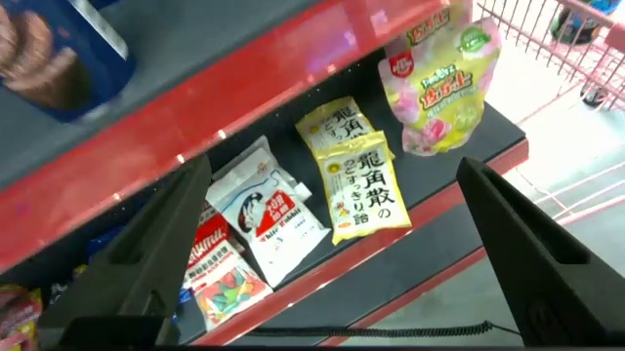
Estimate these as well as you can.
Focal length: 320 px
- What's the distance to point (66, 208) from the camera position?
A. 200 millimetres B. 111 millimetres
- A
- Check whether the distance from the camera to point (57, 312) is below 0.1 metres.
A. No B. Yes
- B
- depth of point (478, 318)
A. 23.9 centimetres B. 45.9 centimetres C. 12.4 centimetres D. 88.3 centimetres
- D
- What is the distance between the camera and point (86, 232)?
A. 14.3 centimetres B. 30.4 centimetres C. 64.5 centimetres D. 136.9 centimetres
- C
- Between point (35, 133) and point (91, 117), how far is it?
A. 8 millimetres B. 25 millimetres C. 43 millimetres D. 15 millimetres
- C
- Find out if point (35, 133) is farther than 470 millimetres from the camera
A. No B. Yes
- A
